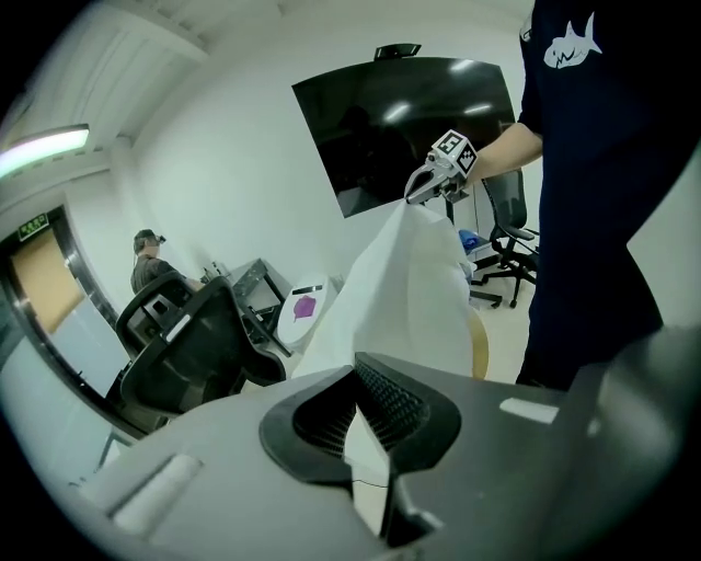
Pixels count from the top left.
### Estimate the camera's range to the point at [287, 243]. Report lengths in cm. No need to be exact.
136 centimetres.

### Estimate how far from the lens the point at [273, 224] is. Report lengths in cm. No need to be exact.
126 centimetres.

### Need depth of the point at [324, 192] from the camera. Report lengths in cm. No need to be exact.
116 centimetres.

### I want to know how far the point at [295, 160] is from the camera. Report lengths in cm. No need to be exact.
102 centimetres.

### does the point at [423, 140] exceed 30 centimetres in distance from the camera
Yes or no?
Yes.

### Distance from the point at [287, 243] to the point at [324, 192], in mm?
538 millimetres.

